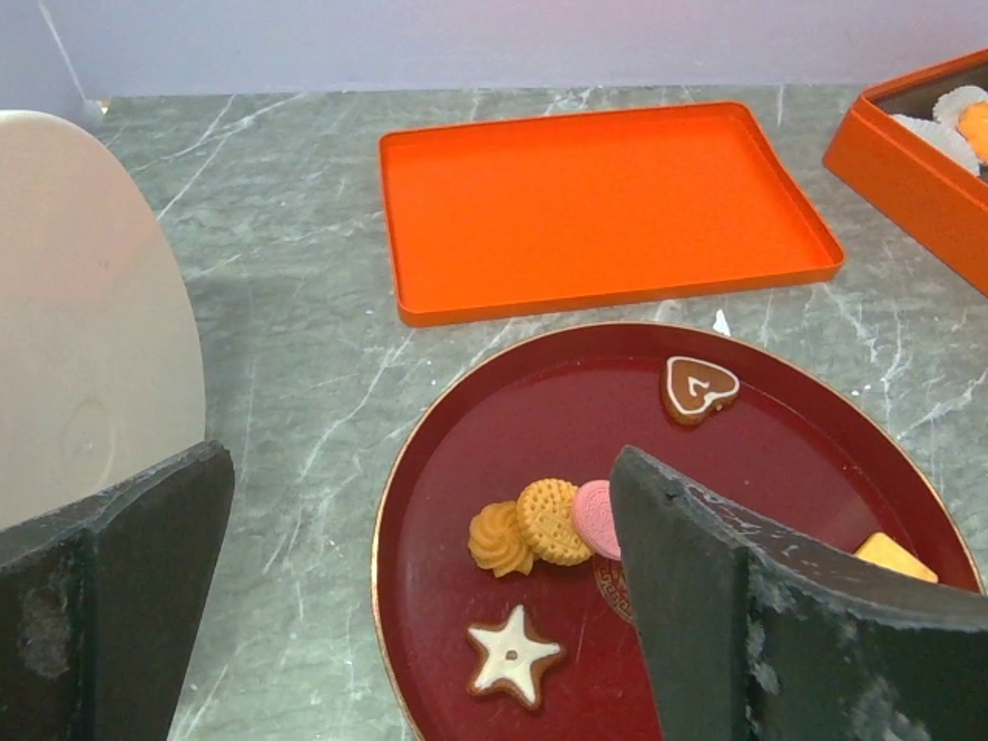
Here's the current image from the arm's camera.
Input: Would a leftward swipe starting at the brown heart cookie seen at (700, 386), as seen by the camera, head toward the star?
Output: Yes.
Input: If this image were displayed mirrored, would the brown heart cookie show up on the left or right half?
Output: Left.
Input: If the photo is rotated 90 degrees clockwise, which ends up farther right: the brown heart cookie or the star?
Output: The brown heart cookie.
